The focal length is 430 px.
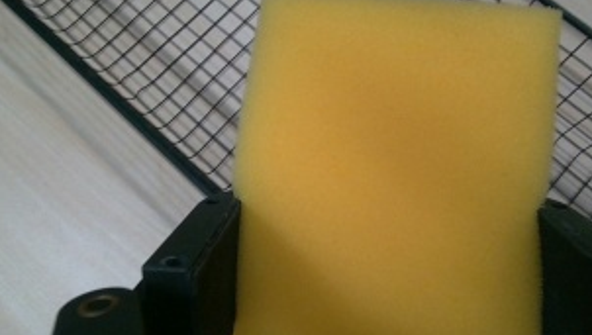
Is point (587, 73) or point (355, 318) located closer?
point (355, 318)

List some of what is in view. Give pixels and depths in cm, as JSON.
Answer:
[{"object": "basket", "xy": [118, 40], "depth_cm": 26.8}, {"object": "sponge", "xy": [393, 196], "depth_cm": 8.0}]

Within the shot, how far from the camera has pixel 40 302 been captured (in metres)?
0.231

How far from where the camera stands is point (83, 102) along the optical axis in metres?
0.259

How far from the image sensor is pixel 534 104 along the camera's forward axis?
0.255 feet

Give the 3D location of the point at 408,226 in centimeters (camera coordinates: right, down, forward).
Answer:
(2.1, 1.1, 7.9)

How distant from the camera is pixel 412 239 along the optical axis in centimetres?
7.9

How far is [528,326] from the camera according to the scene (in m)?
0.075

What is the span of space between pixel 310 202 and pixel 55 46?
22.9 centimetres

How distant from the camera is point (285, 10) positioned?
89mm

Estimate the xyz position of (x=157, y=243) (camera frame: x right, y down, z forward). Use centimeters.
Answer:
(-7.3, 4.1, 23.2)

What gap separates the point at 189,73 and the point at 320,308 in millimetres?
204

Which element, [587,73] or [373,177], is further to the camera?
[587,73]

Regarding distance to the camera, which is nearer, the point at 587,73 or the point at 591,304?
the point at 591,304

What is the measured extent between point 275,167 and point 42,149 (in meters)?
0.219

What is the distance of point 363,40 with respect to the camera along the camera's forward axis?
0.278 feet

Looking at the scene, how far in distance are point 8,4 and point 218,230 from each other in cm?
23.4

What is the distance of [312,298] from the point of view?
0.081 metres
